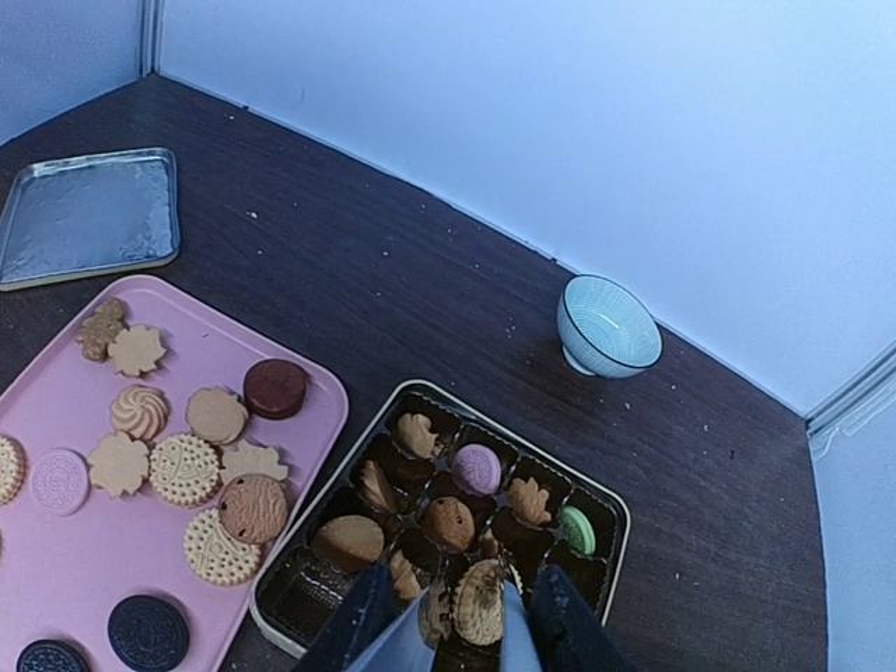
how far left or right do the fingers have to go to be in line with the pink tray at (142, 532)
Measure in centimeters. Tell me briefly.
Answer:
About 18.7 centimeters to the left.
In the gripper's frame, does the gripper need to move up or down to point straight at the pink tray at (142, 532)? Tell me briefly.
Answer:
You'd move down.
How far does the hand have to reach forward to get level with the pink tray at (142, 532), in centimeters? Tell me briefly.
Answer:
Around 9.3 centimeters to go.
